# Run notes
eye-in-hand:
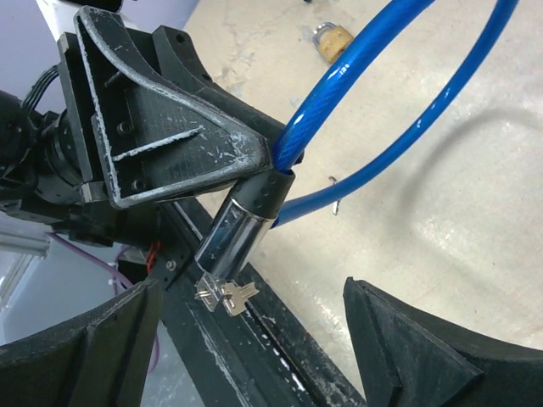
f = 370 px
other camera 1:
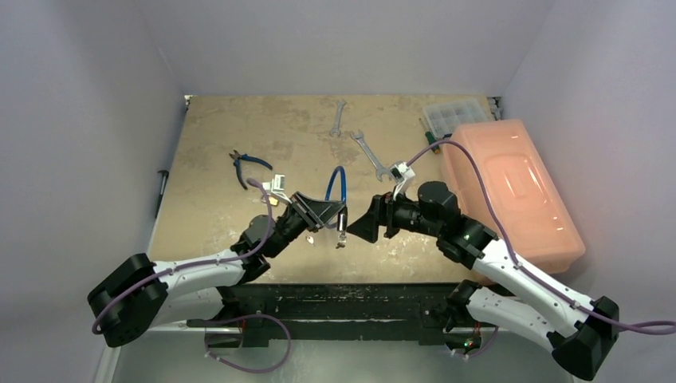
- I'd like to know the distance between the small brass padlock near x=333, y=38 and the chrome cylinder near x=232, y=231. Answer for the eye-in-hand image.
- 339 millimeters
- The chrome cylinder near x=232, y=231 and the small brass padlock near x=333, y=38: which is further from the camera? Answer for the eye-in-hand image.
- The small brass padlock
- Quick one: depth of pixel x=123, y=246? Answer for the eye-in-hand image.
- 577 millimeters
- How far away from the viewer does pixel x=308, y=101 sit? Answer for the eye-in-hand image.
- 149 millimeters
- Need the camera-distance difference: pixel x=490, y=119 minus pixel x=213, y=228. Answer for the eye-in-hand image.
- 149 millimeters
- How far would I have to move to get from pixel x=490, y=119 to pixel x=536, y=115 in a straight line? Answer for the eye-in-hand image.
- 31 millimeters
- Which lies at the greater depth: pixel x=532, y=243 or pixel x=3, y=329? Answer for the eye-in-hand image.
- Pixel x=3, y=329
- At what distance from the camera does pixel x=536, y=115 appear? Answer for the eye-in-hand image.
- 293 millimeters
